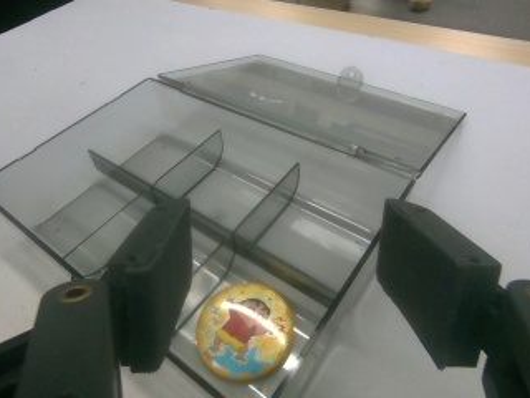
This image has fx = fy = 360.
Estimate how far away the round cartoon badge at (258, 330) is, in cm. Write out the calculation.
Physical size ~ 4.2 cm
Endpoints: (197, 330), (292, 330)
Apparent size = 292 - 197 = 95 px
Depth = focal length * physical size / apparent size = 360 * 4.2 / 95 = 15.9 cm
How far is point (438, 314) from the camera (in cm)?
7.3
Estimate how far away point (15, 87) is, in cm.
34.1
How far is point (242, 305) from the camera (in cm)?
16.6
